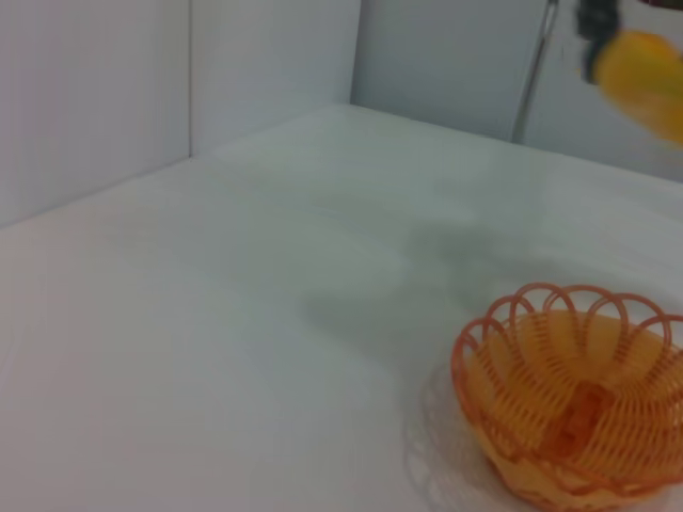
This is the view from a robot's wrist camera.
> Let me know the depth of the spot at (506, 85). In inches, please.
36.9 inches
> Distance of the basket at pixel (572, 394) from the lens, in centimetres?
36.7 centimetres
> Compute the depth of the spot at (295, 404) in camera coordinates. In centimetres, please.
37.8 centimetres
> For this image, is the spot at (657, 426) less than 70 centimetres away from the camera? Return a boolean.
true
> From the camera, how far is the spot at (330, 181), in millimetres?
705 millimetres
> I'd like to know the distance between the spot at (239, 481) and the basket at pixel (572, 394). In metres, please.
0.189 metres
